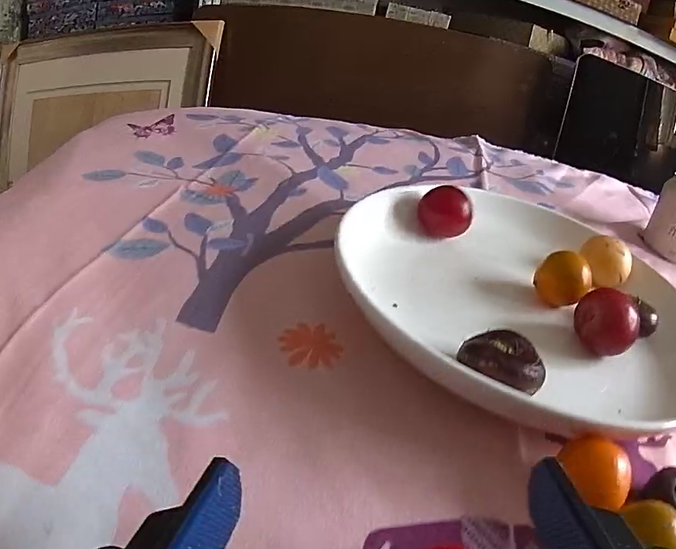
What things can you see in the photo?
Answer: There is a white plate, several small round fruits, a pink patterned tablecloth, a picture frame and two gripper fingers.
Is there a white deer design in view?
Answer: Yes, a white deer with antlers is printed on the pink cloth.
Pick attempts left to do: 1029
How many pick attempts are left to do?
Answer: 1029 pick attempts
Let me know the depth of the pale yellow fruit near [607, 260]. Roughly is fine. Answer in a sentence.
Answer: The camera's distance to the pale yellow fruit near [607, 260] comes out to 12 in.
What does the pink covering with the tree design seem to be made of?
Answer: Fabric
